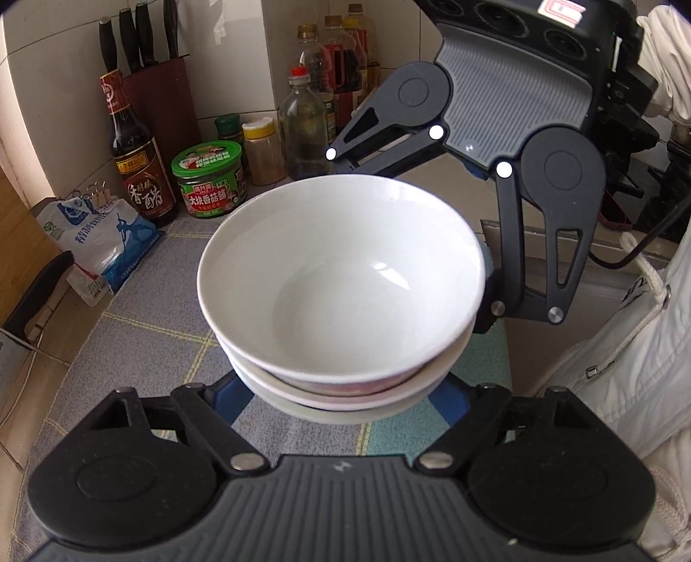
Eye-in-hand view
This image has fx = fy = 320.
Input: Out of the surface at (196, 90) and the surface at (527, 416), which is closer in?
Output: surface at (527, 416)
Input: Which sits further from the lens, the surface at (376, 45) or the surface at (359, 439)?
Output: surface at (376, 45)
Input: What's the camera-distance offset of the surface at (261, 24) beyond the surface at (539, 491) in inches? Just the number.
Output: 11
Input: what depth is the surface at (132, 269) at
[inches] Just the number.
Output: 14
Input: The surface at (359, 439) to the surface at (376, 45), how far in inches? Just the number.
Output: 32
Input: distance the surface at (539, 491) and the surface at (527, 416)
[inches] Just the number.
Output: 2
